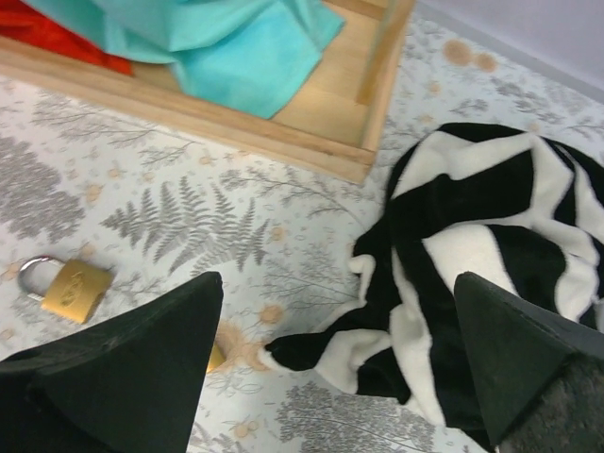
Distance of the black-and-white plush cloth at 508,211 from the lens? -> 39.5 cm
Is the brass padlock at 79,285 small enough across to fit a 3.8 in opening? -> yes
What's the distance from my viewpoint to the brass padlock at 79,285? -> 35.7 cm
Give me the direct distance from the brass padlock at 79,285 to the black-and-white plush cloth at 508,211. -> 40.0 cm
